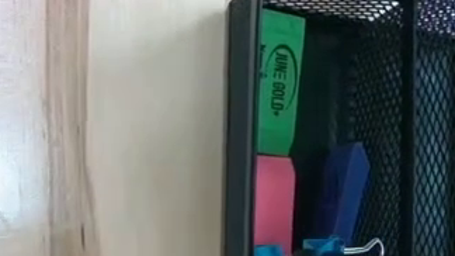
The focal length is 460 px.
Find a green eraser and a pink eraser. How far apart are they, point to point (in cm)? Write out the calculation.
Green eraser: pixel (280, 82), depth ≈ 15.7 cm
Pink eraser: pixel (275, 201), depth ≈ 15.7 cm
Offset in the image plane ≈ 4.1 cm
Depth offset = 15.7 - 15.7 = 0.0 cm
Total distance = √(offset in the image plane² + depth offset²) = √(4.1² + 0.0²) = 4.1 cm
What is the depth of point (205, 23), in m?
0.16
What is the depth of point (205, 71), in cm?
15.8
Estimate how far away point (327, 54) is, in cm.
17.0
